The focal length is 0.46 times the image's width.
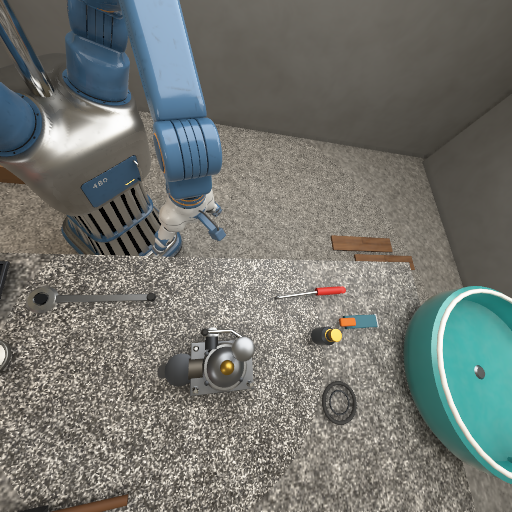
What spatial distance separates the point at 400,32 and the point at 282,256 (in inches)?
59.73

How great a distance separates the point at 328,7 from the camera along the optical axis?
52.65 inches

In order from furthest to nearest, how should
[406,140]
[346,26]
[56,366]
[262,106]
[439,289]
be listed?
[406,140]
[439,289]
[262,106]
[346,26]
[56,366]

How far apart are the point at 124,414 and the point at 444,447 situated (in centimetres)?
100.8

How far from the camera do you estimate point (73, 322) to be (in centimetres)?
66.7

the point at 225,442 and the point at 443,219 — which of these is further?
the point at 443,219

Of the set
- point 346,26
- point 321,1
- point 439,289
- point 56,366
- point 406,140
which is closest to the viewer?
point 56,366

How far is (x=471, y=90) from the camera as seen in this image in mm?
1865

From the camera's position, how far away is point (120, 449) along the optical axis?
60.9cm

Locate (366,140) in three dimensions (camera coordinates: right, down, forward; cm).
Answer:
(101.7, -106.3, 228.7)

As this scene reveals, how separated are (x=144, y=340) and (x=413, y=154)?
291.9cm

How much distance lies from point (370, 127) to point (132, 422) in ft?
8.255

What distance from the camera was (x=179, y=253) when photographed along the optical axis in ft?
5.223

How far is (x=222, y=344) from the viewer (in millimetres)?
679

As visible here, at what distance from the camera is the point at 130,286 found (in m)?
0.733

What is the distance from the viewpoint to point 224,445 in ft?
2.189

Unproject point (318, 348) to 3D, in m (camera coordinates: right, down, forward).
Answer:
(0.207, 0.306, 0.822)

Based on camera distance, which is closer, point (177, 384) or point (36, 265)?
point (177, 384)

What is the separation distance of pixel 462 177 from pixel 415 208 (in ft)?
1.408

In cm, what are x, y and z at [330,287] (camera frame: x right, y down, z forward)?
(26.4, 11.1, 87.8)

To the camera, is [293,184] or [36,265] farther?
[293,184]

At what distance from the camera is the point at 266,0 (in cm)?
129.4

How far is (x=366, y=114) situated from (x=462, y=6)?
0.725 metres
